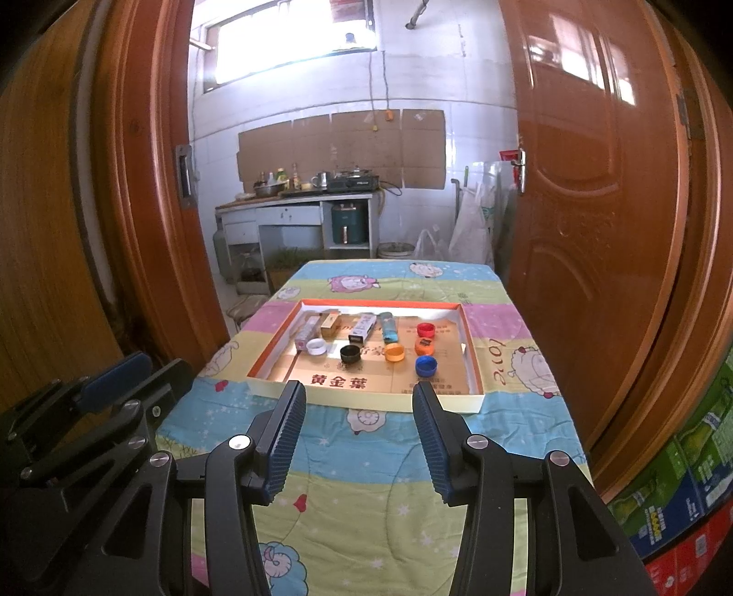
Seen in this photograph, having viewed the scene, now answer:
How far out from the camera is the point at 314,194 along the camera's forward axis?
1742 millimetres

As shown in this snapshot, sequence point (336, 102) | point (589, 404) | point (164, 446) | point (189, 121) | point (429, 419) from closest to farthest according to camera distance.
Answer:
point (429, 419) → point (164, 446) → point (589, 404) → point (336, 102) → point (189, 121)

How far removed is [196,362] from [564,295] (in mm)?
927

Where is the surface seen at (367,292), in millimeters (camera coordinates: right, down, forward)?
(11, -46, 626)

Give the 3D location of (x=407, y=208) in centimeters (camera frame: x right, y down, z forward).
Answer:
(36.1, -82.7, 210.0)

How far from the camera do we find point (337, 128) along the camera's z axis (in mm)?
1928

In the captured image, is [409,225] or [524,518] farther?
[409,225]

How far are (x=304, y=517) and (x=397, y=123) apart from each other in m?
2.35

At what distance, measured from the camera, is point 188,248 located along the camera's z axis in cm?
36.6

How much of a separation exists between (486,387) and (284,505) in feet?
0.95

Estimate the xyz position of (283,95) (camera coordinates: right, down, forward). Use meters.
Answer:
(-0.668, -1.862, 1.821)

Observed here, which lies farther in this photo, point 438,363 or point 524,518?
point 438,363

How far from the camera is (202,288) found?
41.0 cm

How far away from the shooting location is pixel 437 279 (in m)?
0.67

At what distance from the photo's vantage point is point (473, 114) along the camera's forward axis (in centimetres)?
168.1

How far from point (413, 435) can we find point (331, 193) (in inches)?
67.32

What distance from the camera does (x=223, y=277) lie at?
2447 millimetres

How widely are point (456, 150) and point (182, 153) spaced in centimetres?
211.4

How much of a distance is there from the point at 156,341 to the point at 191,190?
0.24 meters

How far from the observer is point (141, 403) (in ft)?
0.29

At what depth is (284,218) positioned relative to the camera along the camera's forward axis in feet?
6.04

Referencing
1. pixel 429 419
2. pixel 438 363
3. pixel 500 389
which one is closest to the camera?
pixel 429 419

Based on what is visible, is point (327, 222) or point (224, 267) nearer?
point (327, 222)
